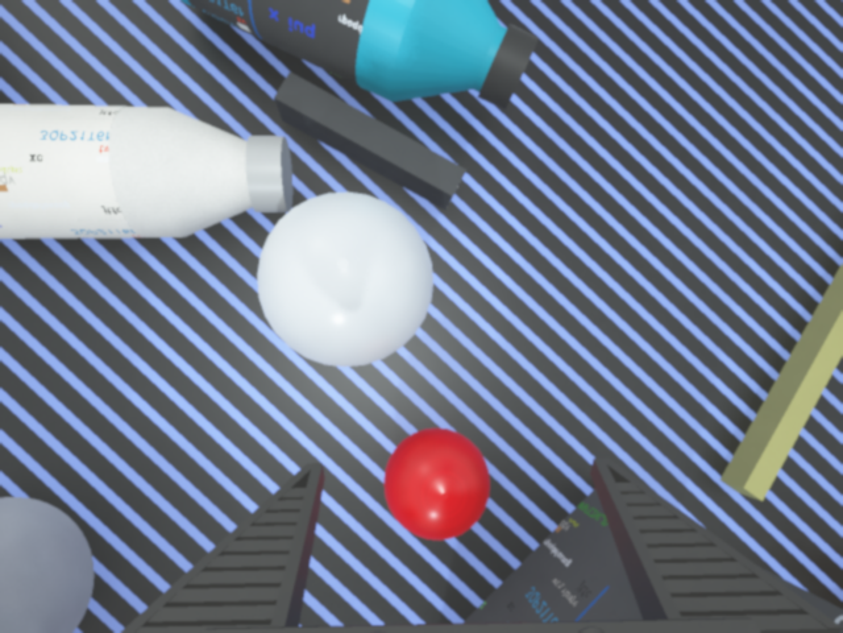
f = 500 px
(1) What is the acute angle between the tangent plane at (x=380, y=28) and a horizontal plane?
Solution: roughly 46°
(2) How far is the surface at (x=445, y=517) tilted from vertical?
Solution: roughly 67°
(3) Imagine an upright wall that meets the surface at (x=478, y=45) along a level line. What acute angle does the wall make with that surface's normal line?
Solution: roughly 39°
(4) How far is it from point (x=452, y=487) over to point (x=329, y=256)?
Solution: roughly 93 millimeters
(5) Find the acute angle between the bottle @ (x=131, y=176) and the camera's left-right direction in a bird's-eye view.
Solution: roughly 2°
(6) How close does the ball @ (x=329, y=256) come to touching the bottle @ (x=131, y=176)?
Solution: roughly 6 millimeters
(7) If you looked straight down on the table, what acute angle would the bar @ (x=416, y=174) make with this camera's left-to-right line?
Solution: roughly 28°
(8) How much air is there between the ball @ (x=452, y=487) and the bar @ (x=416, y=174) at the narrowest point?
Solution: roughly 98 millimeters
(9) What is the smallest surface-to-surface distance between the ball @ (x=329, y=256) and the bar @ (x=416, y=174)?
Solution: roughly 24 millimeters
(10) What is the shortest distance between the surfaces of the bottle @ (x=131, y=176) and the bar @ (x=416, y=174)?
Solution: roughly 15 millimeters
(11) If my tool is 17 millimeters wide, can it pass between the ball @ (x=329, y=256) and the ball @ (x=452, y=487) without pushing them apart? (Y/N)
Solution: Y
